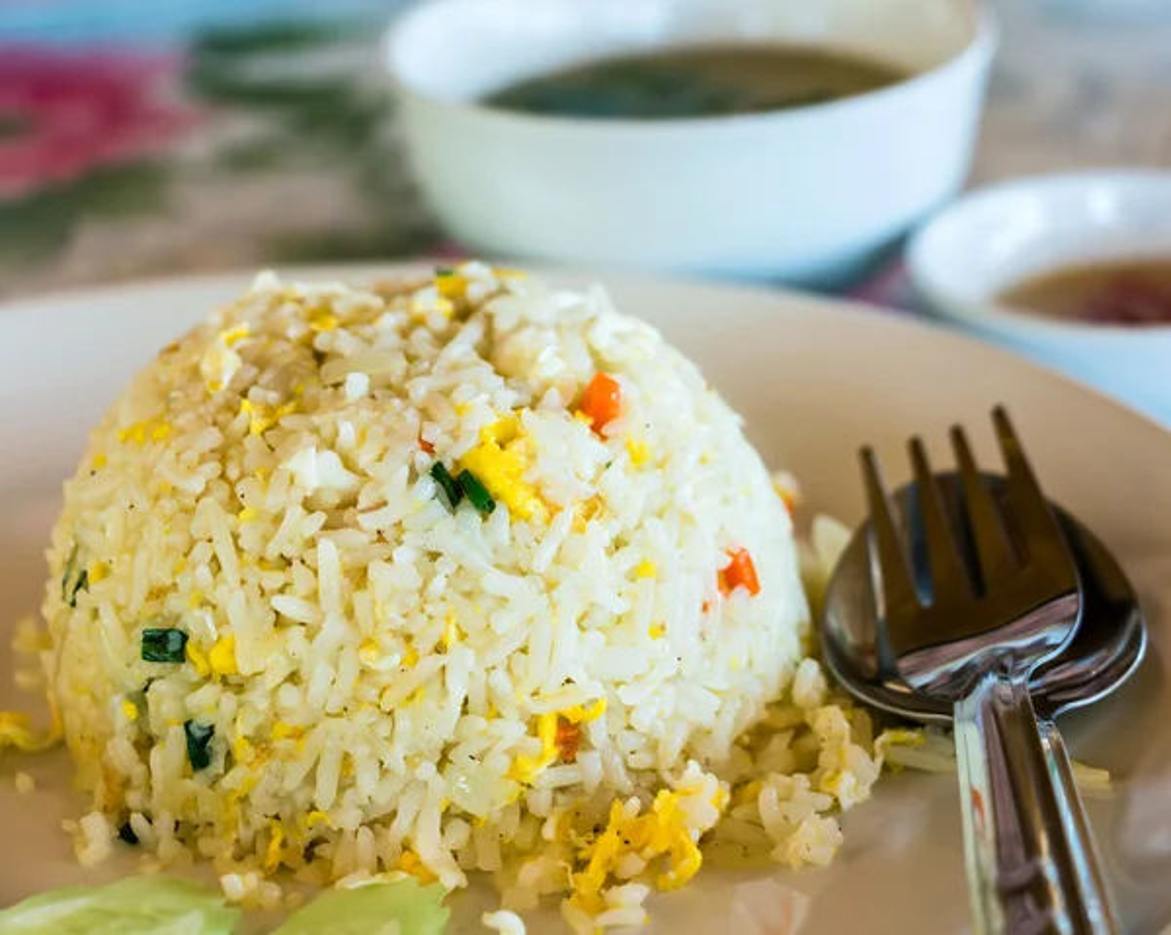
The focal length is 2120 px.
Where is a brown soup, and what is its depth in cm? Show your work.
Pixel: (699, 84)
Endpoints: (484, 100), (906, 73)
Size in the image = √((906 - 484)² + (100 - 73)²) = 423 px
True size ≈ 8.5 cm
Depth = focal length · true size / size in the image = 2120 · 8.5 / 423 = 42.6 cm
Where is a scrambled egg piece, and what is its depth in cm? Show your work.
Pixel: (641, 846)
Endpoints: (572, 883), (703, 828)
Size in the image = √((703 - 572)² + (883 - 828)²) = 142 px
True size ≈ 1.8 cm
Depth = focal length · true size / size in the image = 2120 · 1.8 / 142 = 26.9 cm
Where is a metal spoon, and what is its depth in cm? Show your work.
Pixel: (1049, 684)
Endpoints: (822, 629), (1142, 629)
Size in the image = 1142 - 822 = 320 px
True size ≈ 4.2 cm
Depth = focal length · true size / size in the image = 2120 · 4.2 / 320 = 27.8 cm
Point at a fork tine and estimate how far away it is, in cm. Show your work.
Pixel: (937, 531)
Endpoints: (914, 438), (953, 596)
Size in the image = √((953 - 914)² + (596 - 438)²) = 163 px
True size ≈ 2.3 cm
Depth = focal length · true size / size in the image = 2120 · 2.3 / 163 = 29.9 cm
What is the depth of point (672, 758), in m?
0.28
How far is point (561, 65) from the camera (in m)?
0.44
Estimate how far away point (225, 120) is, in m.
0.53
